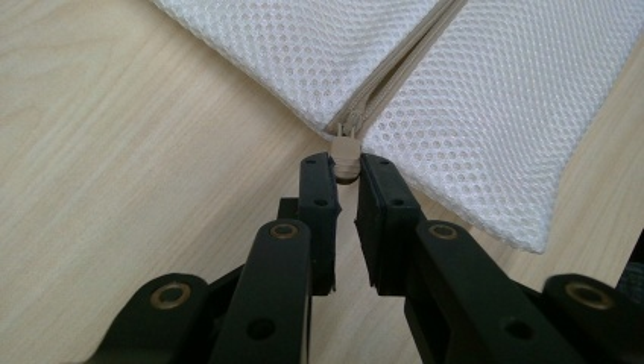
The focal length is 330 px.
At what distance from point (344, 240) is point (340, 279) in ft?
0.050

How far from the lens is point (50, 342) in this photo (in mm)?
109

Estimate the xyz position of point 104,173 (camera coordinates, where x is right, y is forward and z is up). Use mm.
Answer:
(-81, 121, 3)

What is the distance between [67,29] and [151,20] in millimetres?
31

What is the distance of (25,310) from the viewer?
110mm

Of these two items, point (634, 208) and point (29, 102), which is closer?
point (29, 102)

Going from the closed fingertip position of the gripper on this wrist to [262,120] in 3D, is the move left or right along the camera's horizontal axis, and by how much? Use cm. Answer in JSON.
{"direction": "left", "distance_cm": 3.4}

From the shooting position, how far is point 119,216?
0.120 m

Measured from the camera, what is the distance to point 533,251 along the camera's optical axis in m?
0.121

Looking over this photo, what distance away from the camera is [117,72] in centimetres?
12.9

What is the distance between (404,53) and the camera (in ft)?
0.461

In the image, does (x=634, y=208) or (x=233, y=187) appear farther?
(x=634, y=208)

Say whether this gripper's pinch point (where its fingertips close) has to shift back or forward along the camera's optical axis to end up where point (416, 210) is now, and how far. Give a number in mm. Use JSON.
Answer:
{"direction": "back", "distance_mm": 35}

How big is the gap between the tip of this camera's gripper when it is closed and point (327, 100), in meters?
0.040

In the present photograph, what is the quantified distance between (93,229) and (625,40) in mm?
263

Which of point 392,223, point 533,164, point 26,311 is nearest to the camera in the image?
point 392,223

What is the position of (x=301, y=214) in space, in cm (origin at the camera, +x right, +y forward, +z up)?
(-0.5, 7.8, -0.8)

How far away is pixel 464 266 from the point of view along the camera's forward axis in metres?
0.063

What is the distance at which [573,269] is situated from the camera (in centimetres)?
14.6

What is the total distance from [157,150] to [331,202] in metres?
0.082

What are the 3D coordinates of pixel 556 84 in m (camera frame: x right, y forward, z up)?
(0.114, 0.159, 0.048)

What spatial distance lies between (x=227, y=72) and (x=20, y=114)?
0.250ft

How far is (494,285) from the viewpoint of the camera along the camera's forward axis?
0.189ft

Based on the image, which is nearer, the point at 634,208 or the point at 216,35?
the point at 216,35

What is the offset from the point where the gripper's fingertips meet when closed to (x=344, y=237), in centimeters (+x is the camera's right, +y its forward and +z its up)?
(-0.1, 1.8, -1.5)

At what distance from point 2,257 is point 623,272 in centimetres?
26.1

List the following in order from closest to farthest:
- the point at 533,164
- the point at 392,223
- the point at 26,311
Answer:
the point at 392,223, the point at 26,311, the point at 533,164
